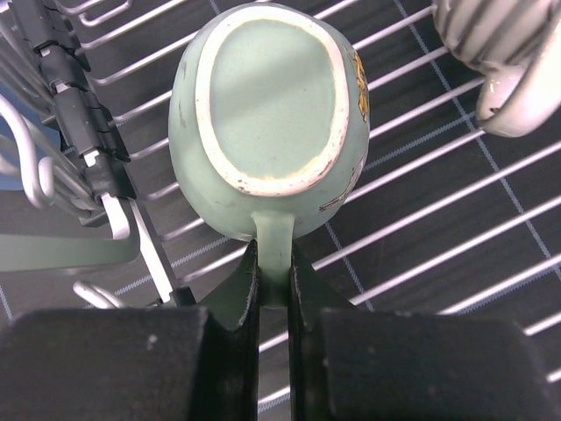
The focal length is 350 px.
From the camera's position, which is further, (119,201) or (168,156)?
(168,156)

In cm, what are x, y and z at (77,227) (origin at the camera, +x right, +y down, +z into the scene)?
(-13.8, 1.0, 23.1)

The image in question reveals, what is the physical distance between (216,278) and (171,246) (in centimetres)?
3.7

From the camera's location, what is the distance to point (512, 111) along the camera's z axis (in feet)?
0.424

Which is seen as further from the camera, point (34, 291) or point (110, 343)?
point (34, 291)

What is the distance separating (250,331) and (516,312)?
188 mm

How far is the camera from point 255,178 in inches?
4.09

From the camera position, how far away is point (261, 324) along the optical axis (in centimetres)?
21.2

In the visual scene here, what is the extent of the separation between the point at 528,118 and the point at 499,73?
0.089 feet

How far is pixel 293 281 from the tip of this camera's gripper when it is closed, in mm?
44

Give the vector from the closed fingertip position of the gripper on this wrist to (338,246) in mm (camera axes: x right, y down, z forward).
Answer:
(39, 3, 64)

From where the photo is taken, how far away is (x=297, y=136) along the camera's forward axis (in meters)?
0.104

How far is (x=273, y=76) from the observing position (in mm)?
101

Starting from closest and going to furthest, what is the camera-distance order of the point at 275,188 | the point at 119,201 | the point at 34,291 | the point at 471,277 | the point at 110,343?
1. the point at 110,343
2. the point at 275,188
3. the point at 119,201
4. the point at 471,277
5. the point at 34,291

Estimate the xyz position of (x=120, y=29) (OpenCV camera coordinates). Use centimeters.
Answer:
(-11.3, -12.9, 23.9)

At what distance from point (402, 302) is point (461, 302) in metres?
0.034

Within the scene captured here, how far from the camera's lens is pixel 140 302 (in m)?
0.221

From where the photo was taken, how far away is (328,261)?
212 mm

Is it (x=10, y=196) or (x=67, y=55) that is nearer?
(x=67, y=55)

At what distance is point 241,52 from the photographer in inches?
3.94

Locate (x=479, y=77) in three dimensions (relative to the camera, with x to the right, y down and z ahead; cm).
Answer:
(12.6, -8.5, 21.5)

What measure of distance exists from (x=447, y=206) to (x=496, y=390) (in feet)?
0.655

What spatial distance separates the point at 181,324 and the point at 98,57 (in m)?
0.266

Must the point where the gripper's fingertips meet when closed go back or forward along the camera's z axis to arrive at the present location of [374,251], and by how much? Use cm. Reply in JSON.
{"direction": "forward", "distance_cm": 6.2}

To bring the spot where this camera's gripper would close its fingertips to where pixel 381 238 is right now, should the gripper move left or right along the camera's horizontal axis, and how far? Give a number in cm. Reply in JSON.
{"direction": "right", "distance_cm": 6.5}

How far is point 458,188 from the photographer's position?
0.211 meters

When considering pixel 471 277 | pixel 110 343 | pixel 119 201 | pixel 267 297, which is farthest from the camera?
pixel 471 277
